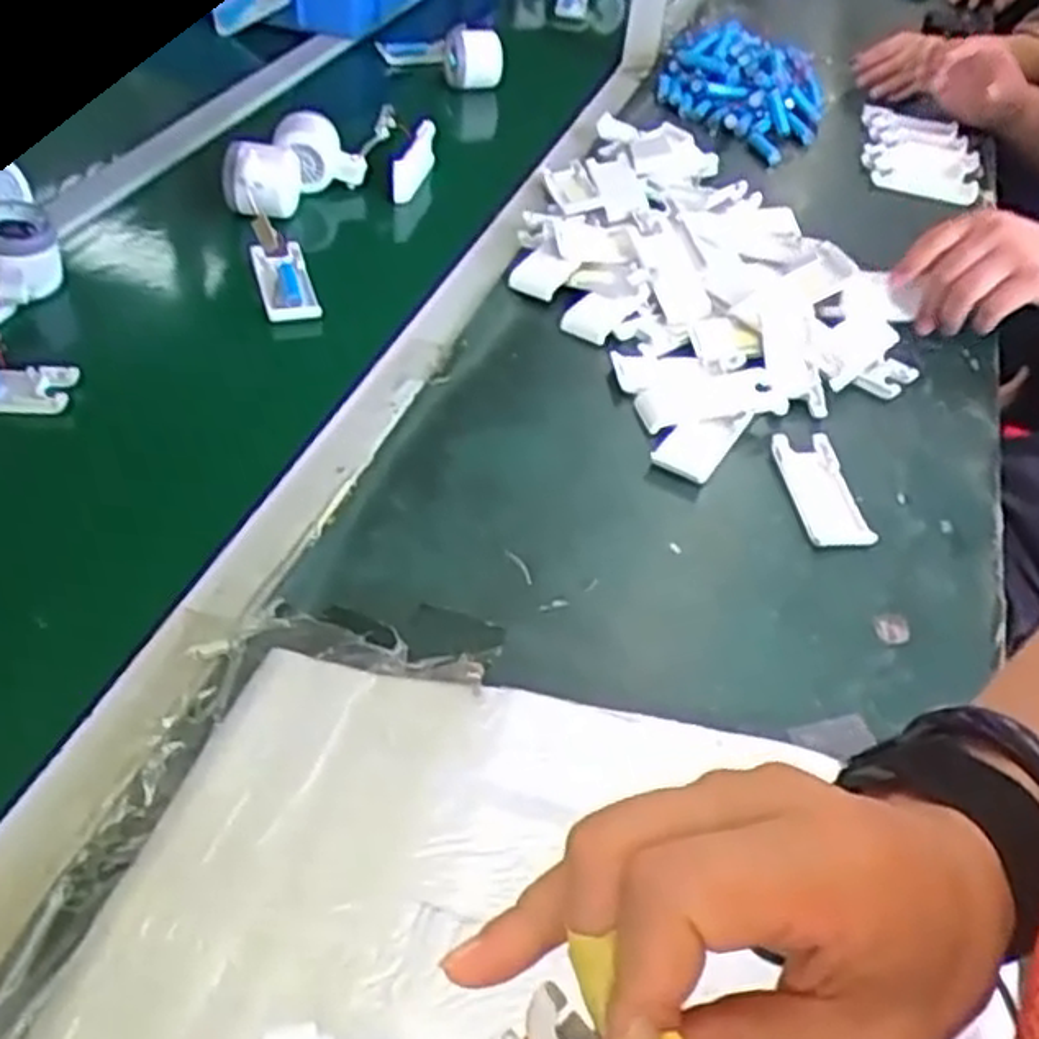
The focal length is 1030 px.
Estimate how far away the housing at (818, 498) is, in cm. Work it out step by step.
Endpoints: (783, 434), (841, 548)
Physical size ~ 8.6 cm
Apparent size = sqrt((841 - 783)**2 + (548 - 434)**2) = 128 px
Depth = focal length * physical size / apparent size = 1030 * 8.6 / 128 = 69.2 cm
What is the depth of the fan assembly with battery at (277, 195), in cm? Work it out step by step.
Endpoints: (295, 112), (295, 321)
Physical size ~ 17.2 cm
Apparent size = 321 - 112 = 209 px
Depth = focal length * physical size / apparent size = 1030 * 17.2 / 209 = 84.8 cm
